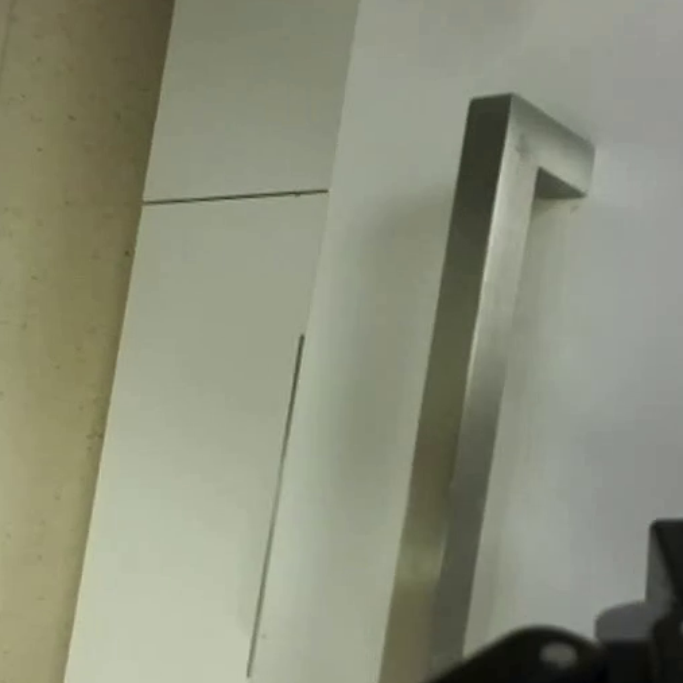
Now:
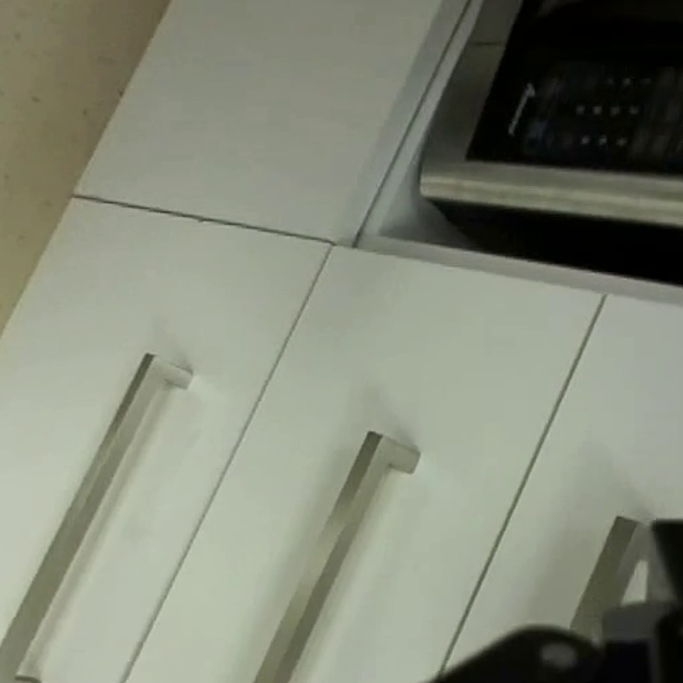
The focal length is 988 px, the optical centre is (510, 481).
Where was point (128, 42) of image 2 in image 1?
[137, 35]
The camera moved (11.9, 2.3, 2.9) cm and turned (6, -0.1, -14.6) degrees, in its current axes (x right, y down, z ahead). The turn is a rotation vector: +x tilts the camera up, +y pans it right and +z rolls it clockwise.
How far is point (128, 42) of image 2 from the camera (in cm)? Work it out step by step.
In image 1: (137, 35)
Lens distortion: small
With the camera's turn undone = (137, 35) rotated by (-6, 0.1, 14.6) degrees = (262, 79)
Parallax in x = 262 - 128 = 134 px
Pixels from centre = 262 - 510 = -248 px
Depth = (focal length × move right - pixels from centre × move ahead) / parallax = (988 × 11.9 - (-248) × 2.9) / 134 = (11757.2 - (-719.2)) / 134 = 12476.4 / 134 = 93.1 cm
